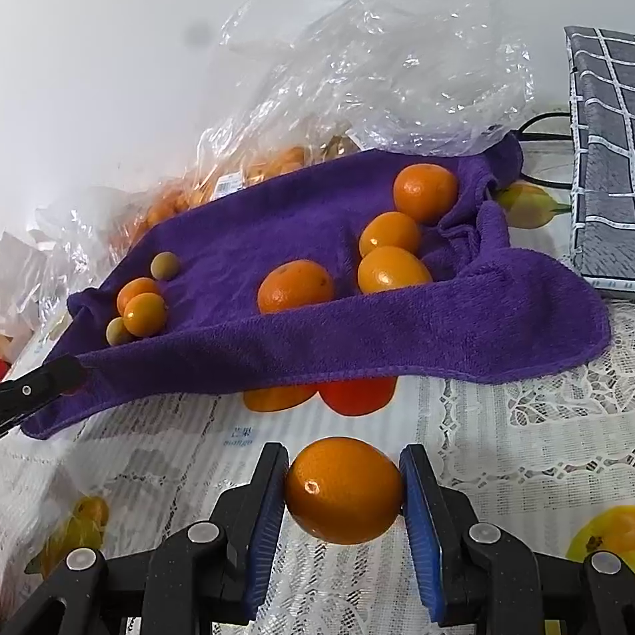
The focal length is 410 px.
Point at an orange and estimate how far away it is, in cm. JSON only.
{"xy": [341, 488], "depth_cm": 10.1}
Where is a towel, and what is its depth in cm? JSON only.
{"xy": [504, 314], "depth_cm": 14.4}
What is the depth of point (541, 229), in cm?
22.1
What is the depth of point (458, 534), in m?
0.08
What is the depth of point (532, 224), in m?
0.23
